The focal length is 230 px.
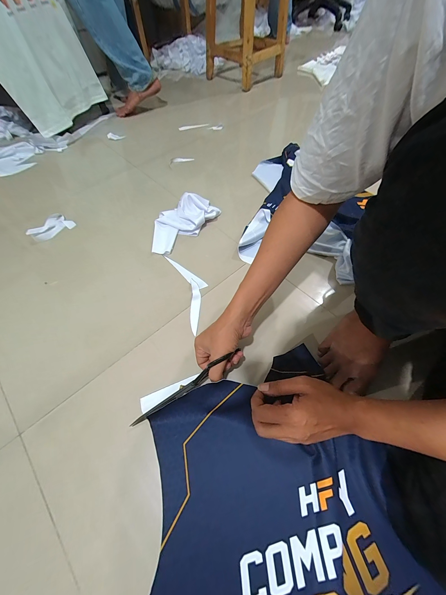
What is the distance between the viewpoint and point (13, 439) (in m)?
0.396

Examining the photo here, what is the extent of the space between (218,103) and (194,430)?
1.411m

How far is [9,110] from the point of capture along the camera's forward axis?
2.973 ft

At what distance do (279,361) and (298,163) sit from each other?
34.8 cm

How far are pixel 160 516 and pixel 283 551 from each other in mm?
180

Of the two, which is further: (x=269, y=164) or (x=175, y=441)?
(x=269, y=164)

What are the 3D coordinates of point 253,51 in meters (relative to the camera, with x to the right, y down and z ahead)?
(0.146, -1.186, 1.119)

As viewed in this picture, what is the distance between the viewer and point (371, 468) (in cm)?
36.1

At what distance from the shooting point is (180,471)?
0.374m

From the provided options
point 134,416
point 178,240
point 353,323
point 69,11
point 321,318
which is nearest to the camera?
point 134,416

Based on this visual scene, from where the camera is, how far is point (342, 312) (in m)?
0.516

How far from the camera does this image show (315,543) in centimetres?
32.5

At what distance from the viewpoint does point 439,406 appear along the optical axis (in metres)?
0.265

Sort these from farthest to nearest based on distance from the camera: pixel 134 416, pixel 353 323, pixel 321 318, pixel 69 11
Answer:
1. pixel 69 11
2. pixel 321 318
3. pixel 353 323
4. pixel 134 416

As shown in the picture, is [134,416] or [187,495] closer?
[187,495]

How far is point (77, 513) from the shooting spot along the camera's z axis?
1.145 feet

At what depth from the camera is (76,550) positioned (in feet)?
1.081

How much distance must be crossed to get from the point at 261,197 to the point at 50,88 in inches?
51.48

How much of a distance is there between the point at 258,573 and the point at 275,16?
237.9 cm

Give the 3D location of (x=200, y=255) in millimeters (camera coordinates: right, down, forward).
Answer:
(-61, -112, 617)

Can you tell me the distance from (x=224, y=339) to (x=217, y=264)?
271mm

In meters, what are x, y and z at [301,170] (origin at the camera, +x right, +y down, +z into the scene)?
(0.118, -0.192, 0.351)
